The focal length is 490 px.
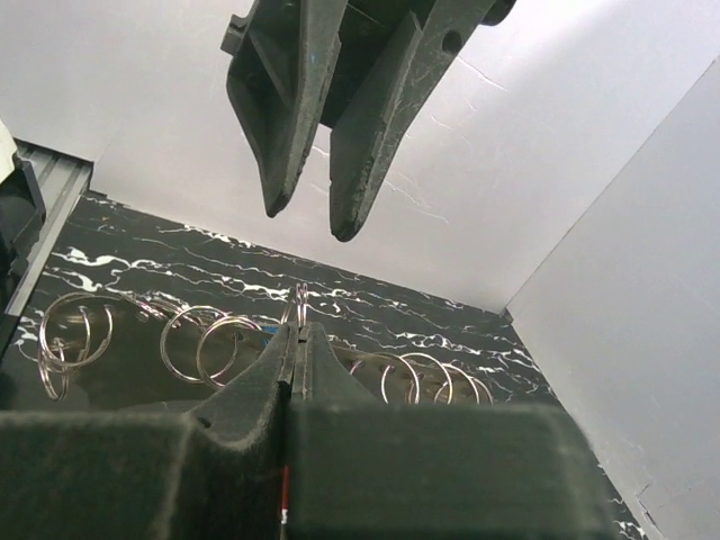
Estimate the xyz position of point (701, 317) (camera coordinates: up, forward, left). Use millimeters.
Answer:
(-61, 645, -431)

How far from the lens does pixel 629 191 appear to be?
782 mm

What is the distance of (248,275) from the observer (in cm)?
61.2

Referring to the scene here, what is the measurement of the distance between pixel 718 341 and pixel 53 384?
0.727 m

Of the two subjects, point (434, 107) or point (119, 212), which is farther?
point (434, 107)

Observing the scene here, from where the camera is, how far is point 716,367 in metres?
0.617

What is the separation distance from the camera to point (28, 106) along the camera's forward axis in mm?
567

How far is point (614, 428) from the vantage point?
698mm

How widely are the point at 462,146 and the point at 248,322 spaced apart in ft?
1.344

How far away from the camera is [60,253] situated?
48.5 centimetres

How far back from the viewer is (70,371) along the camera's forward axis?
15.32 inches

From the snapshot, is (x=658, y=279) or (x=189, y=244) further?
(x=658, y=279)

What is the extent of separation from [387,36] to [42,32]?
1.740 ft

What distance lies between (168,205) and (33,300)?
0.284 meters

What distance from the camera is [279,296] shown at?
0.610 m

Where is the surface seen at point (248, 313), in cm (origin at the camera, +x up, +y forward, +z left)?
(-5.0, 55.6, 13.0)

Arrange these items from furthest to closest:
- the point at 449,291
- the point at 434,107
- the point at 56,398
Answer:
the point at 449,291 > the point at 434,107 > the point at 56,398

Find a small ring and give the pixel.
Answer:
[300, 302]
